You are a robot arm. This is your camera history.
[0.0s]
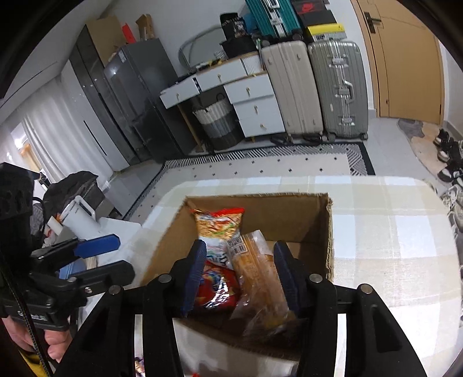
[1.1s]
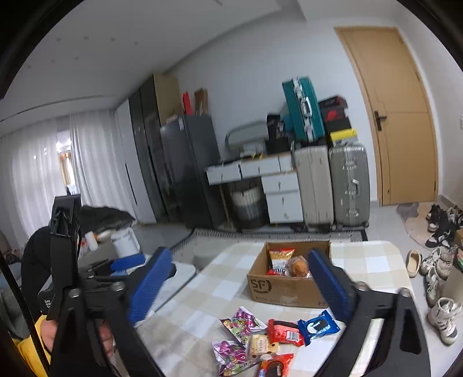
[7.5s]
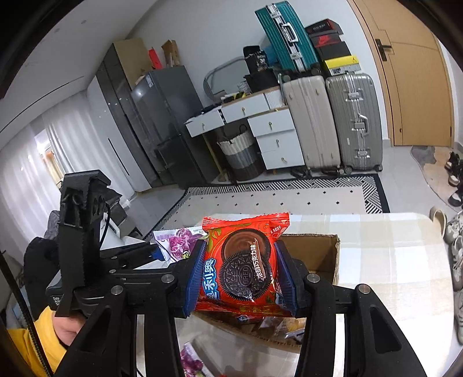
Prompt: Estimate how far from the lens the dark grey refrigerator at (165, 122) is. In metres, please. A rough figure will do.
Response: 1.6 meters

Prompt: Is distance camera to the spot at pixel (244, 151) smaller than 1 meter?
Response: no

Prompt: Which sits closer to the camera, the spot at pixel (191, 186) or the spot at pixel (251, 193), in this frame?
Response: the spot at pixel (251, 193)

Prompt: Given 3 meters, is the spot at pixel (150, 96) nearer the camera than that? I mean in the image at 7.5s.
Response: yes

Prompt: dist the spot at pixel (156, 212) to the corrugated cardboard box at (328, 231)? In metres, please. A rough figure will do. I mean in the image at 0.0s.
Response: 0.4 meters

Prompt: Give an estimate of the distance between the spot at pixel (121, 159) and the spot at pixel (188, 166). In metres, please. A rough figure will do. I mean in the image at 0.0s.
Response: 1.6 meters

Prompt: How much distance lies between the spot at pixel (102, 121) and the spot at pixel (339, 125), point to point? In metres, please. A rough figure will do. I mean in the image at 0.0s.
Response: 2.8 meters

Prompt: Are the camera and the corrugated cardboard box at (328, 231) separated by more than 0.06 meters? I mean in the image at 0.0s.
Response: yes

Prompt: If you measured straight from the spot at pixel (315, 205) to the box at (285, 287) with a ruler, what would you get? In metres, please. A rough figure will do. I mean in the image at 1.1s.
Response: 1.3 meters

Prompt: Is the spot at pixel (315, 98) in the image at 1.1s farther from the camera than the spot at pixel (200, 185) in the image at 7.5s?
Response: no

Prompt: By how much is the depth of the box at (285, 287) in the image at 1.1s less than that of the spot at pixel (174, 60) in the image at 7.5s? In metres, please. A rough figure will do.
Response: 1.1 meters

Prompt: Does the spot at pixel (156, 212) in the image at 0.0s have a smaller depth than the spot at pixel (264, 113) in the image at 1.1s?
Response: yes

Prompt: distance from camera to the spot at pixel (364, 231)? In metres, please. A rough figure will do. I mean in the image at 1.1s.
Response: 1.2 meters

